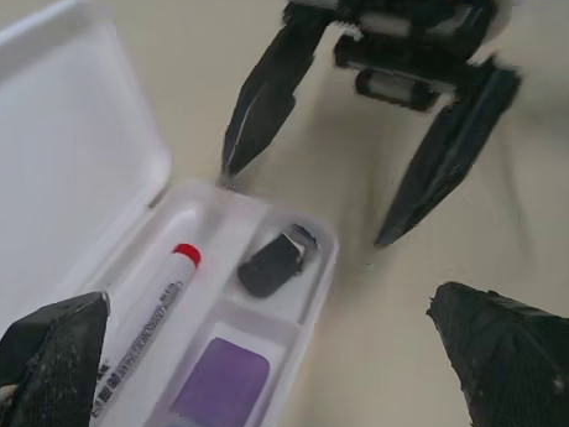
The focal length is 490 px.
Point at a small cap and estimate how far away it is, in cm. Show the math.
Location: (219, 394)
Opposite edges: (193, 370), (253, 403)
Apparent span = sqrt((253 - 193)**2 + (403 - 370)**2) = 68 px
Actual span ~ 2.5 cm
Distance = focal length * actual span / apparent span = 490 * 2.5 / 68 = 18.0 cm
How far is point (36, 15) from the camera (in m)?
0.16
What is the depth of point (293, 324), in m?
0.20
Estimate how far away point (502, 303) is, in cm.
8.4
